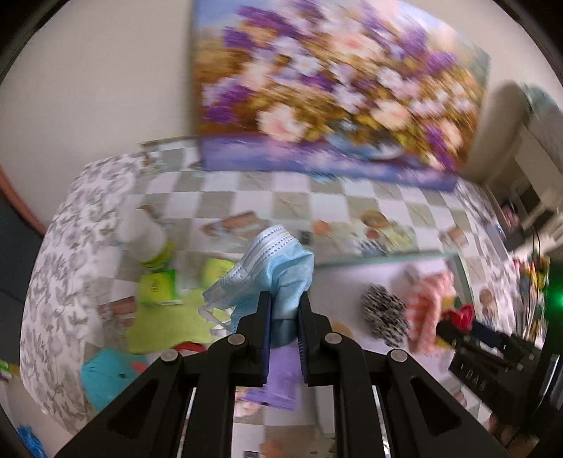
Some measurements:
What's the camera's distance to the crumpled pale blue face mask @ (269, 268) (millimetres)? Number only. 124
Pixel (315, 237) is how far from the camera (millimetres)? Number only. 340
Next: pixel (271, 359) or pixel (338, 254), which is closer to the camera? pixel (271, 359)
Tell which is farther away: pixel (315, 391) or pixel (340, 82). pixel (340, 82)
